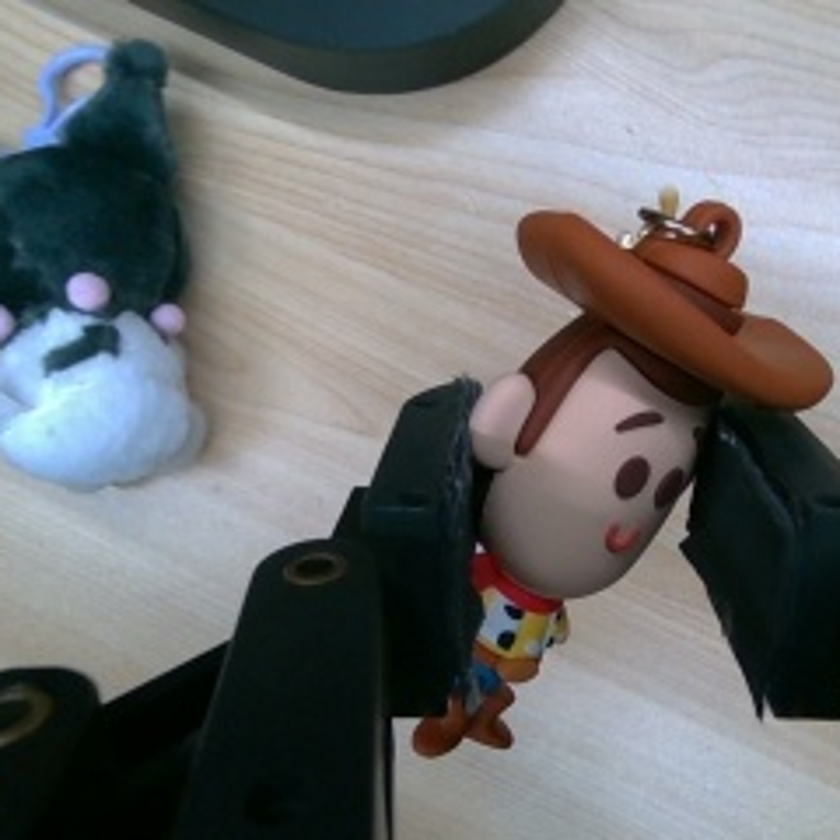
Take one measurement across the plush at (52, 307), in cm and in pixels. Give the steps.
True span: about 9.6 cm
Edge pixels: (11, 154), (101, 485)
Span in the image = sqrt((101 - 11)^2 + (485 - 154)^2) = 343 px
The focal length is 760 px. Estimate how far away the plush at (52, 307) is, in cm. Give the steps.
Depth = focal length * true span / span in the image = 760 * 9.6 / 343 = 21.3 cm
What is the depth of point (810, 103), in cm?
24.6
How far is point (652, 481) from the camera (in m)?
0.090
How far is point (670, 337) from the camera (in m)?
0.080
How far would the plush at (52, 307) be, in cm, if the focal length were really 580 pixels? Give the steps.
Depth = focal length * true span / span in the image = 580 * 9.6 / 343 = 16.2 cm
